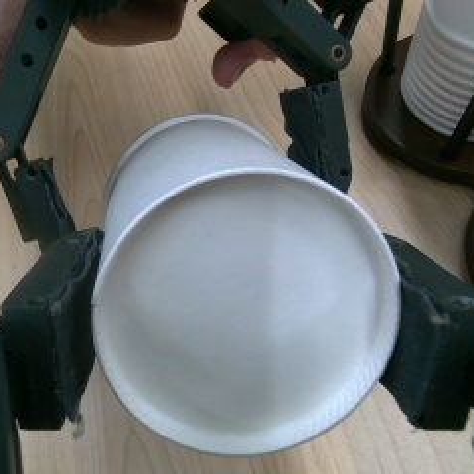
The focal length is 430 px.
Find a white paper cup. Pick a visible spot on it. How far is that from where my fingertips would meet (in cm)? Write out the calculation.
Where the fingertips would meet: at (224, 269), depth: about 11.2 cm
White paper cup: at (245, 295), depth: about 7.7 cm
Ahead = object depth - fingertip depth = 7.7 - 11.2 = -3.5 cm
Right of the fingertips: about 0.1 cm
Down from the fingertips: about 0.2 cm
Distance = sqrt(ahead^2 + right^2 + down^2) = sqrt((-3.5)^2 + 0.1^2 + 0.2^2) = 3.5 cm
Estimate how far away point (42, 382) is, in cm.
7.0
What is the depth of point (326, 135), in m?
0.138
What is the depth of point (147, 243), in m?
0.074
